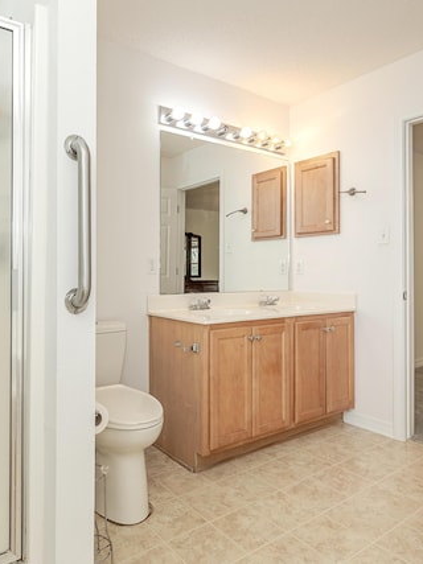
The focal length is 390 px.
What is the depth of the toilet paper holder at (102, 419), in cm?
153.5
